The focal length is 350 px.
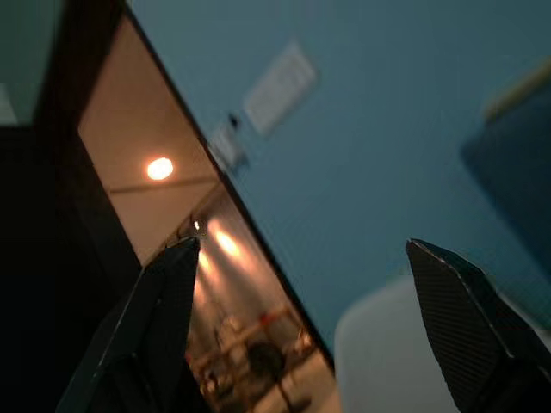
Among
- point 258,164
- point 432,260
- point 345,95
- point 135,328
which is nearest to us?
point 135,328

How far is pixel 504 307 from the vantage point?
0.243 feet

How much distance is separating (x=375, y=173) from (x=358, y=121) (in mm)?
86

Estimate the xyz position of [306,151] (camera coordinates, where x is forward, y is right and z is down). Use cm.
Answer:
(62.2, 5.5, -9.2)

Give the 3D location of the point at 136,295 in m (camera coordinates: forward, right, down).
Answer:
(0.073, -0.030, 0.020)

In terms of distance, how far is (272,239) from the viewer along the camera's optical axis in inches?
28.64

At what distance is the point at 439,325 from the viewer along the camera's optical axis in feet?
0.291

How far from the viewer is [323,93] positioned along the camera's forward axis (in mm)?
583

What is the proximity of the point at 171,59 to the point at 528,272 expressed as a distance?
89.1cm

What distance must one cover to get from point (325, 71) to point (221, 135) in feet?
1.022

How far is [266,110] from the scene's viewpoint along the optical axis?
0.686m

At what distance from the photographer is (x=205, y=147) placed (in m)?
0.846

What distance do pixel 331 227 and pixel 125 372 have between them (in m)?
0.575

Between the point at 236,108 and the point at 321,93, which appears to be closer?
the point at 321,93

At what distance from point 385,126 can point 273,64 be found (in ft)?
0.838

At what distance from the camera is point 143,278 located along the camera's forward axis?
7.8 centimetres

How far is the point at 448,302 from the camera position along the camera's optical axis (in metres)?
0.084

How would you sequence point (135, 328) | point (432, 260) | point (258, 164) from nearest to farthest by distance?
point (135, 328), point (432, 260), point (258, 164)

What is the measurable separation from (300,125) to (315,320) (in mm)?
381

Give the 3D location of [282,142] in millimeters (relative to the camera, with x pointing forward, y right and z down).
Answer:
(661, 13, -114)

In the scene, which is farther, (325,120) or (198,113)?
(198,113)

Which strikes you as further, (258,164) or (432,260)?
(258,164)

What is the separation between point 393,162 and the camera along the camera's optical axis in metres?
0.530
